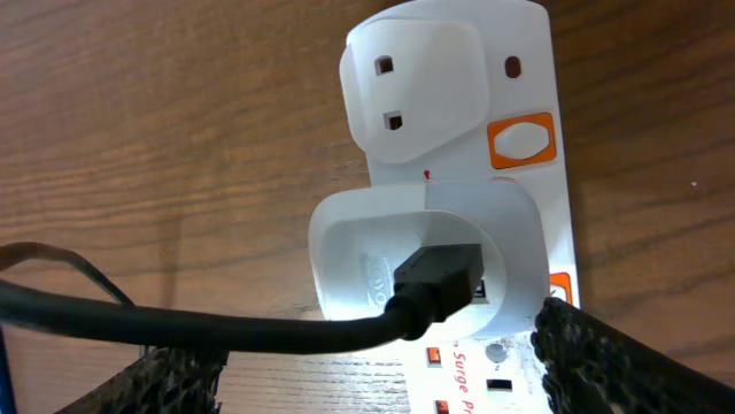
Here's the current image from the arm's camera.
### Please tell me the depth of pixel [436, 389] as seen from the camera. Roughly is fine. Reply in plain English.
The z-distance from the camera to pixel [436, 389] is 14 cm.

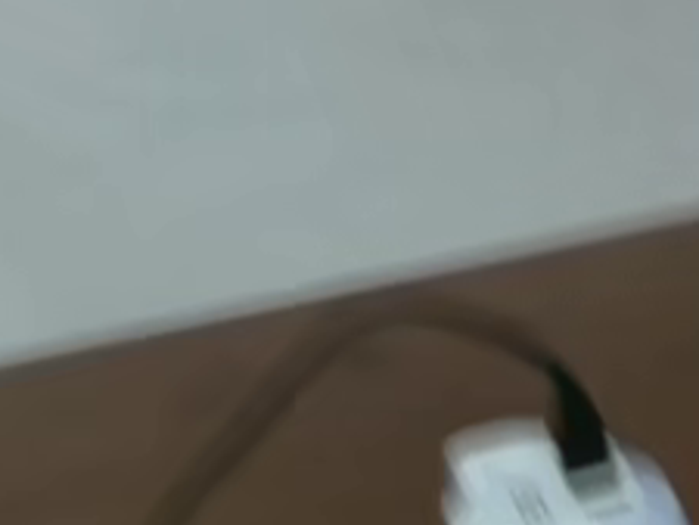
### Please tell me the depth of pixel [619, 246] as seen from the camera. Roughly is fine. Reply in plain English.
The z-distance from the camera to pixel [619, 246] is 60 cm.

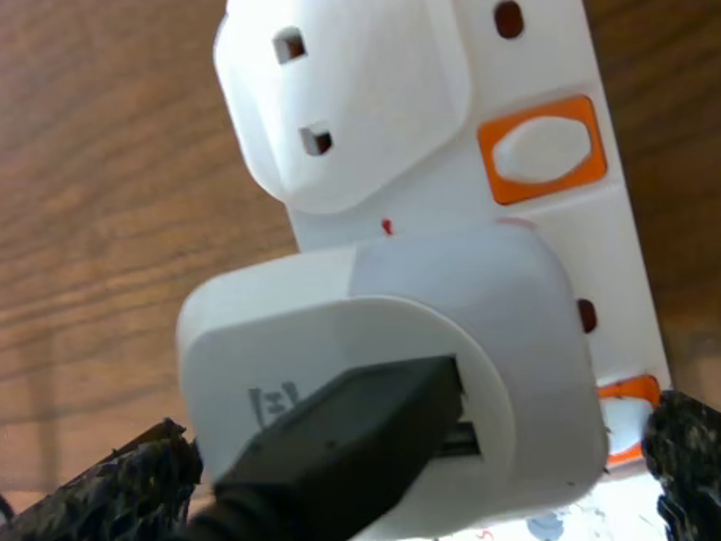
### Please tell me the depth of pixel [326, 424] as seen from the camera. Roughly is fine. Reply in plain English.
The z-distance from the camera to pixel [326, 424] is 5 cm.

